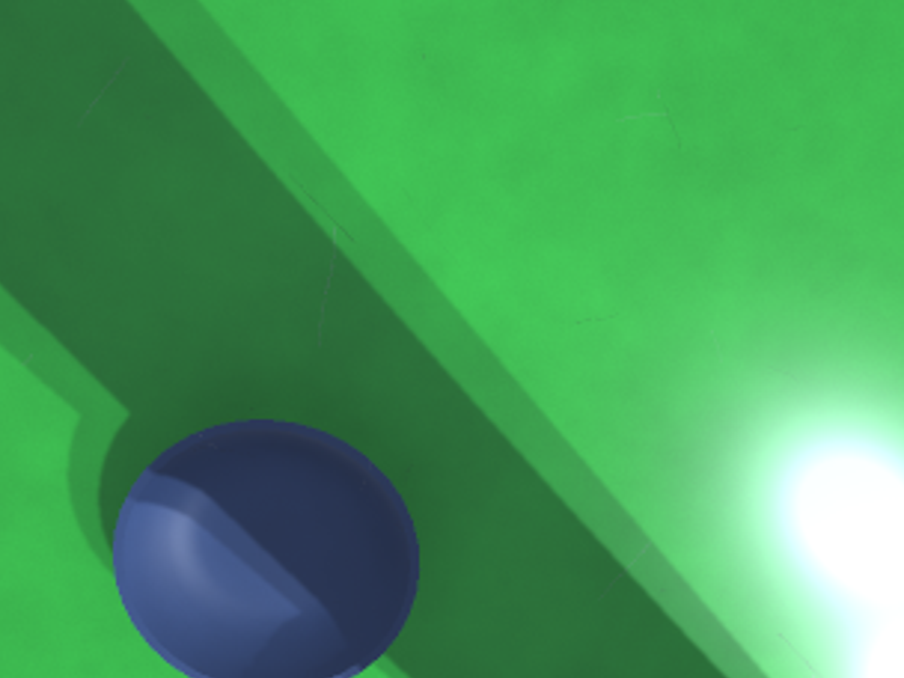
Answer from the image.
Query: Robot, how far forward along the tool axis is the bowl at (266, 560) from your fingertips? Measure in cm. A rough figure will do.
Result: 20 centimetres.
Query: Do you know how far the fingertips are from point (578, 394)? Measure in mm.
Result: 220 millimetres.
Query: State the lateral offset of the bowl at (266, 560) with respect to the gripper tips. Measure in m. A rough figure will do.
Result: 0.08 metres to the left.
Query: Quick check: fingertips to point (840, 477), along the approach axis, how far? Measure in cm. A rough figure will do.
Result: 21 centimetres.
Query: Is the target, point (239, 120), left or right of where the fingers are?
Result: Left.
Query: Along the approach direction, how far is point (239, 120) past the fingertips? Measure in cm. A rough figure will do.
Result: 21 centimetres.
